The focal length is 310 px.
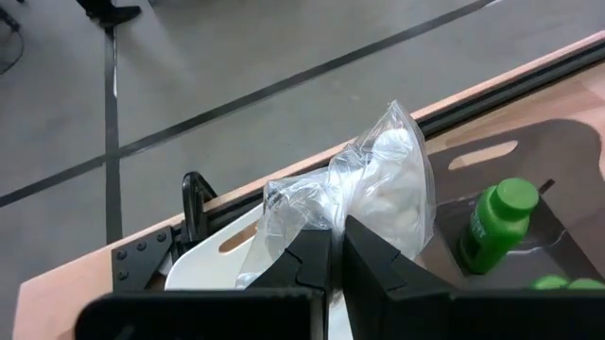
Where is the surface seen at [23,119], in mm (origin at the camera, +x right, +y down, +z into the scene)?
(-1752, -331, 1882)

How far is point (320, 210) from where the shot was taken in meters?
0.10

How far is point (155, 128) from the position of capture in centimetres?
164.0

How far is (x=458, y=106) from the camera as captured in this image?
12.85 inches

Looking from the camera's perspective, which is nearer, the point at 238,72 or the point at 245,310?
the point at 245,310

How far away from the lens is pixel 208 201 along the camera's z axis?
326mm

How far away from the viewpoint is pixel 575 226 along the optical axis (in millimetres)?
261

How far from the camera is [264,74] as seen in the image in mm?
1725

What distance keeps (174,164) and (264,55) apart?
2.741 feet

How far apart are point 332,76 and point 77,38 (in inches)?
80.50

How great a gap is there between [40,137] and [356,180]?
7.488ft

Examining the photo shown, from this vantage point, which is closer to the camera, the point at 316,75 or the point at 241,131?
the point at 241,131

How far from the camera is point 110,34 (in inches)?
88.24

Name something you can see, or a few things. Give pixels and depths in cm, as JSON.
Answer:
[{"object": "white packet", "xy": [379, 193], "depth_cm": 11.6}]

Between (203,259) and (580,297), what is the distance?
0.23 meters

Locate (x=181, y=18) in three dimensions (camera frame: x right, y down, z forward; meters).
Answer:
(-0.886, -1.111, 2.183)

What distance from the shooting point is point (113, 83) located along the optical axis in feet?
6.29

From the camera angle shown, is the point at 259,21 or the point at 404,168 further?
the point at 259,21
